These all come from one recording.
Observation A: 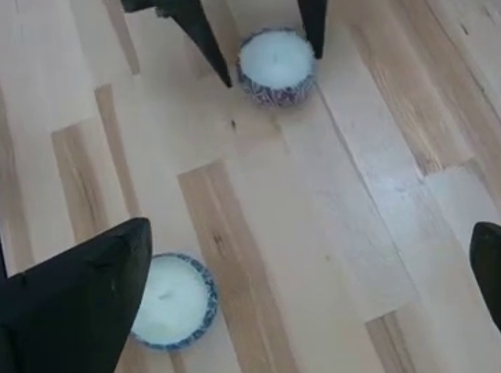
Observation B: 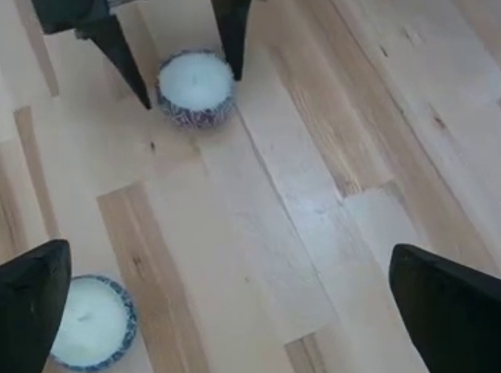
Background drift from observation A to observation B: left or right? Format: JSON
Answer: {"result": "left"}
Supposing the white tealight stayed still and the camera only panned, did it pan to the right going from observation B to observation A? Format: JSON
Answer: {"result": "no"}
